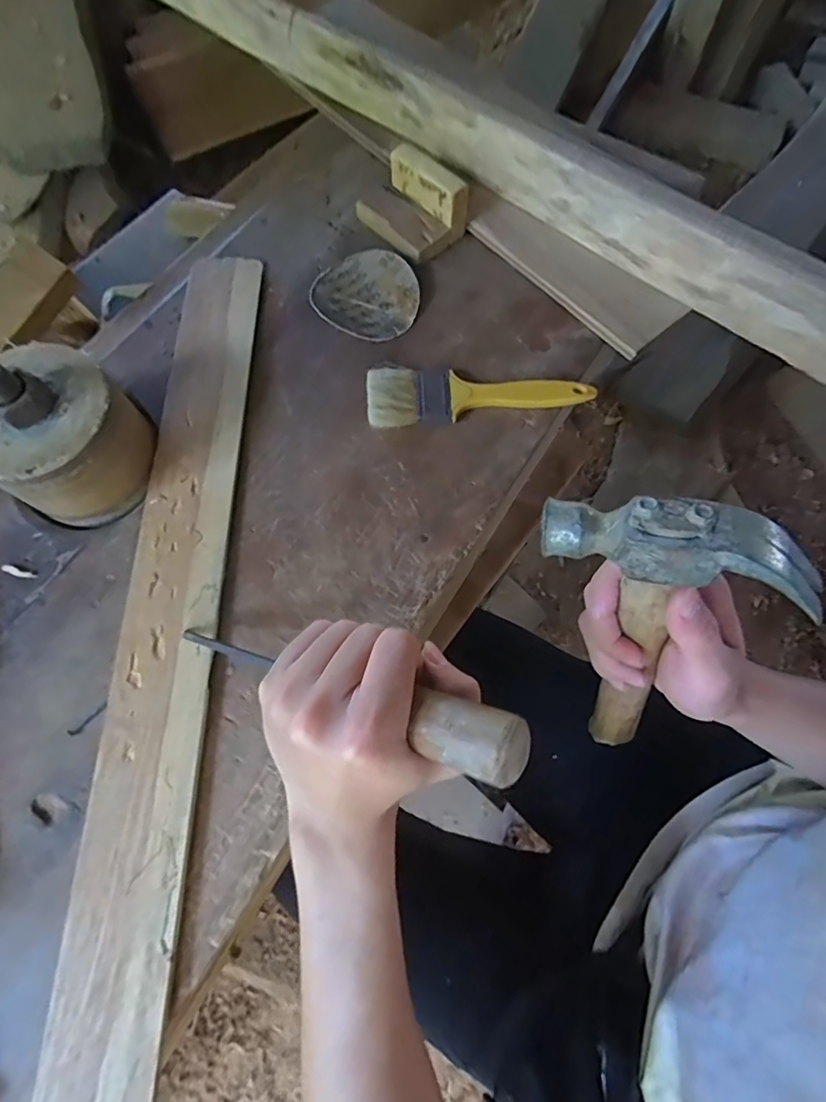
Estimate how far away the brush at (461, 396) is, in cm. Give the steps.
Edge pixels: (365, 398), (596, 398)
Physical span parallel to the image plane ≈ 18.3 cm
Apparent span = 596 − 365 = 231 px
Focal length ≈ 520 px
Depth = focal length × physical span ÷ apparent span = 520 × 18.3 ÷ 231 = 41.2 cm
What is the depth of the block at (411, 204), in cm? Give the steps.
Edge pixels: (370, 191), (449, 246)
Physical span parallel to the image plane ≈ 8.3 cm
Apparent span = √((449 − 370)² + (246 − 191)²) = 96 px
Depth = focal length × physical span ÷ apparent span = 520 × 8.3 ÷ 96 = 45.0 cm
